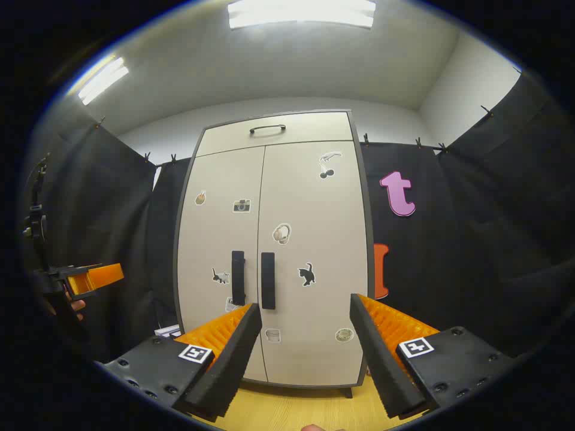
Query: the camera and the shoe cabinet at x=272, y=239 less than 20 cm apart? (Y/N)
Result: N
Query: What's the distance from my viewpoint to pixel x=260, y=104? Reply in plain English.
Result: I'd say 205.9 cm.
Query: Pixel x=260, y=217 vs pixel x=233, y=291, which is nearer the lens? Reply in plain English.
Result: Closer: pixel x=233, y=291
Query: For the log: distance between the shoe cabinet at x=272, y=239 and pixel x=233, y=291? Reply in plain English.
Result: It's about 17.0 cm.
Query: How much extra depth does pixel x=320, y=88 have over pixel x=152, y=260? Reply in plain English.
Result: The gap is 96.2 cm.
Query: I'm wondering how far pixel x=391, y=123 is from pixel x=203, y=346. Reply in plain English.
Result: About 256.0 cm.
